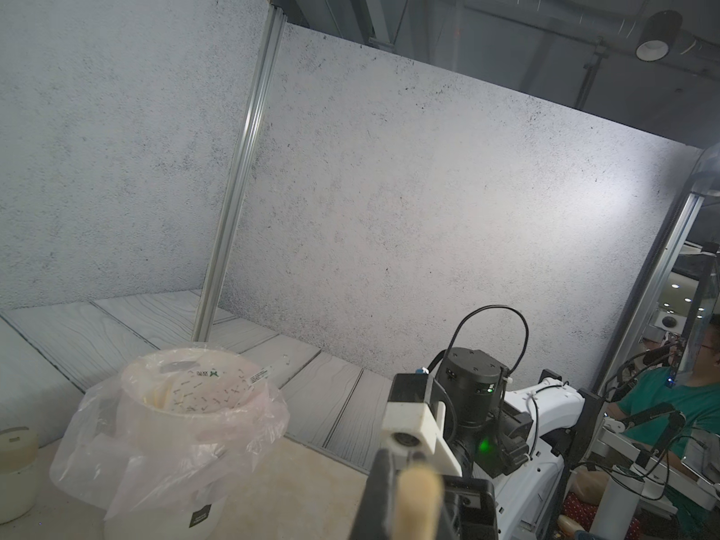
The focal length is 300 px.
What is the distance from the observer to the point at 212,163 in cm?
78.2

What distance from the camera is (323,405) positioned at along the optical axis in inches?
31.93

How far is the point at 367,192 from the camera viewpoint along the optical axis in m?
0.77

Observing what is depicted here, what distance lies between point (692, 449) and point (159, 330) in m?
1.11

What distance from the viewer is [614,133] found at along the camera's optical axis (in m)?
0.61

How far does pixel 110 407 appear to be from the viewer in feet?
1.32

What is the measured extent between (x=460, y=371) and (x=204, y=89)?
0.75m

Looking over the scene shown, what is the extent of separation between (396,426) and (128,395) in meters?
0.40

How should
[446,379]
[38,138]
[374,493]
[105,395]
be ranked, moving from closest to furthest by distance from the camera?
[374,493], [446,379], [105,395], [38,138]

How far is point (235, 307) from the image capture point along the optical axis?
886 millimetres

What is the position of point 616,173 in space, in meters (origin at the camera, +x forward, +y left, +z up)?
(0.616, -0.562, 0.198)

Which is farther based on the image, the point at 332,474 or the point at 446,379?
the point at 332,474

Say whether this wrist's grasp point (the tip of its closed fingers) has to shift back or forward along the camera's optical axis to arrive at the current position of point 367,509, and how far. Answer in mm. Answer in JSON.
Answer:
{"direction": "back", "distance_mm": 27}

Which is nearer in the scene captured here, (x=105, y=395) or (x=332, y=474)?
(x=105, y=395)

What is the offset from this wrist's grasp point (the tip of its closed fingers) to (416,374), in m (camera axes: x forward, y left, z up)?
(0.118, -0.031, -0.015)

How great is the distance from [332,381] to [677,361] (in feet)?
2.37

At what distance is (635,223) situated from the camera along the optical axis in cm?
61.1

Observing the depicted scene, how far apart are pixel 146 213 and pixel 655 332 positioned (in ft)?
3.65

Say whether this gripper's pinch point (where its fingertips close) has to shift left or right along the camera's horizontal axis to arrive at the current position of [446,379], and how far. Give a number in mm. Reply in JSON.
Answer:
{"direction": "right", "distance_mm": 73}

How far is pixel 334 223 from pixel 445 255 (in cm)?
29.4

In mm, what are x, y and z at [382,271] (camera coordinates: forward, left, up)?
(770, -61, -5)

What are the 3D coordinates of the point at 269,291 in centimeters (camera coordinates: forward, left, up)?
(85.7, 24.2, -6.0)

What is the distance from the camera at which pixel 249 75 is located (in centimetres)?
80.4

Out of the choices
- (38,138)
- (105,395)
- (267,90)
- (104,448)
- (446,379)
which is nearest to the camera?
(446,379)

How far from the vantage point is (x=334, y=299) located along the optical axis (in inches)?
31.85

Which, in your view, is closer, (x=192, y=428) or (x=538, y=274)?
(x=192, y=428)

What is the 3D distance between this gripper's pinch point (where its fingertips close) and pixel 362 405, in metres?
0.75
